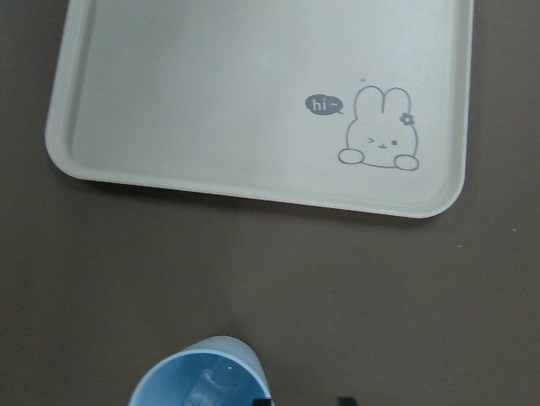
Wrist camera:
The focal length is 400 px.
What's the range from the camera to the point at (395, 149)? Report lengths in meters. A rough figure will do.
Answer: 0.30 meters
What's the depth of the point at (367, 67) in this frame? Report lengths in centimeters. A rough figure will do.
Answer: 31 centimeters
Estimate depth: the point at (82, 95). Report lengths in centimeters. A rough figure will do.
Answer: 31 centimeters
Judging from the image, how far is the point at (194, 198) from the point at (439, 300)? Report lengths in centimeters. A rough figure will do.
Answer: 19 centimeters
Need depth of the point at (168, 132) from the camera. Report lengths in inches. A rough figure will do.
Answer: 12 inches
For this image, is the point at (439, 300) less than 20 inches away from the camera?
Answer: yes
